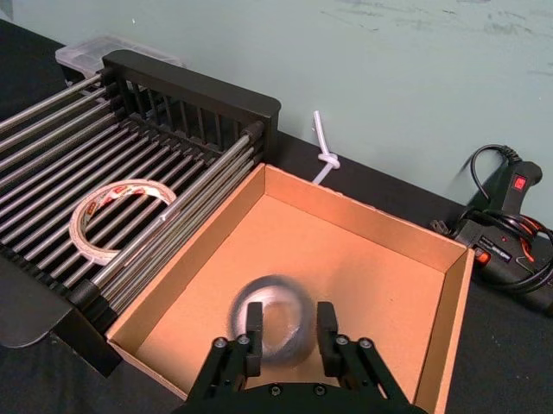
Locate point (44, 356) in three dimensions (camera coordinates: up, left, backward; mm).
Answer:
(-104, 168, -241)

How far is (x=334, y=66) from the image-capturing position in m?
0.34

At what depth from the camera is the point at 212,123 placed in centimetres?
37.4

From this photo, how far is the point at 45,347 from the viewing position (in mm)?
246

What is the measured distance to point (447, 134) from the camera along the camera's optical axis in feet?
1.07

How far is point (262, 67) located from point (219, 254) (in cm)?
22.7

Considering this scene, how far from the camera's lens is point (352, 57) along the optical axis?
32.7 cm

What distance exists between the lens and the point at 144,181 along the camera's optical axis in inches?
12.86

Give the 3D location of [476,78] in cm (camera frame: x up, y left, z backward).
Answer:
(11.2, -16.6, -28.2)

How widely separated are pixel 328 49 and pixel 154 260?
0.845ft

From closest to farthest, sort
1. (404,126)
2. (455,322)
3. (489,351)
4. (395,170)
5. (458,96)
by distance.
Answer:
(455,322), (489,351), (458,96), (404,126), (395,170)

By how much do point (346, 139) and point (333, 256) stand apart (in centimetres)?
15.4

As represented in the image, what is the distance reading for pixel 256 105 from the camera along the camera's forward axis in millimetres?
307

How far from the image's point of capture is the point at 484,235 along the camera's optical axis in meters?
0.28

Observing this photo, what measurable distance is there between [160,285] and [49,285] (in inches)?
3.76

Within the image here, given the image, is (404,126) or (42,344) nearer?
(42,344)

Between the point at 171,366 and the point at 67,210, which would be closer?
the point at 171,366

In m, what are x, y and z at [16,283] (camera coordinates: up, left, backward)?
(-0.039, 0.143, -0.184)

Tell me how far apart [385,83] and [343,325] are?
22.8 centimetres

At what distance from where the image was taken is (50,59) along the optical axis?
1.795 ft

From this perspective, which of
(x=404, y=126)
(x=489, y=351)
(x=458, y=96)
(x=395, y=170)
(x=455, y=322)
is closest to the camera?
(x=455, y=322)

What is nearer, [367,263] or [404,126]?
[367,263]

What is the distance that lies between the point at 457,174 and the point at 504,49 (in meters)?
0.12
